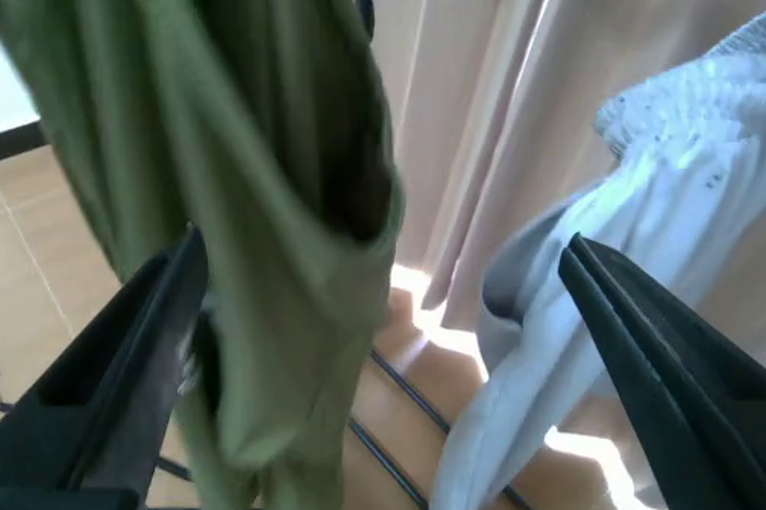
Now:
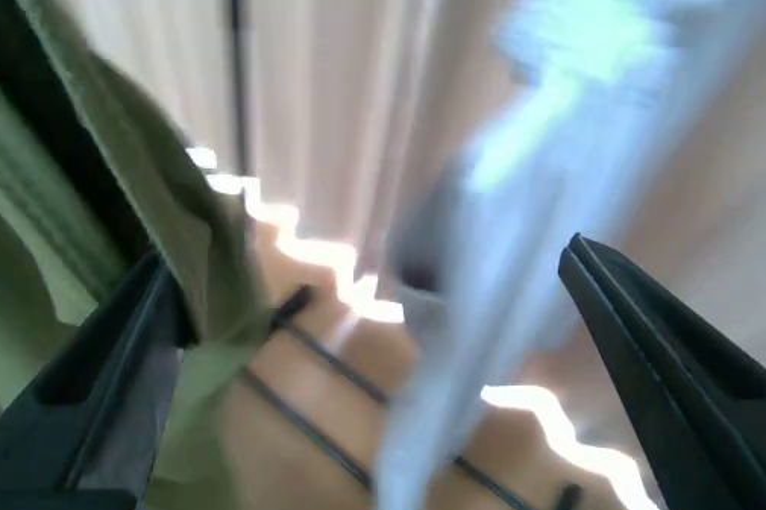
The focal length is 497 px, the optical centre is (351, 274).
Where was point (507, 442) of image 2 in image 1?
[567, 488]
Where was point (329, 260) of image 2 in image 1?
[407, 284]
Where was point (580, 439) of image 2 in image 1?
[637, 495]
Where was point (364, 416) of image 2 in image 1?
[426, 439]
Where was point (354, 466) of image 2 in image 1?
[409, 484]
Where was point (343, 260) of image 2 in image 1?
[418, 286]
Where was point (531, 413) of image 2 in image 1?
[595, 462]
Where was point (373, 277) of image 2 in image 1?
[444, 305]
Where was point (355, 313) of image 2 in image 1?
[425, 337]
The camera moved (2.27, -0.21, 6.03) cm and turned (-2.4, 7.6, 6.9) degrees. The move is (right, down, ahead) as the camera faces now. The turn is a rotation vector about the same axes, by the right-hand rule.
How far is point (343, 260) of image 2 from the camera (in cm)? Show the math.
In image 1: (418, 286)
Lens distortion: small
With the camera's turn undone = (418, 286) rotated by (2.4, -7.6, -6.9) degrees = (352, 261)
Parallax in x = 352 - 343 = 9 px, too small to triangulate
Estimated depth ≈ 109.9 cm
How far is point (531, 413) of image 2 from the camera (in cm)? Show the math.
In image 1: (595, 462)
Lens distortion: small
With the camera's turn undone = (595, 462) rotated by (2.4, -7.6, -6.9) degrees = (533, 404)
Parallax in y = 404 - 413 = -9 px, too small to triangulate
Estimated depth ≈ 103.4 cm
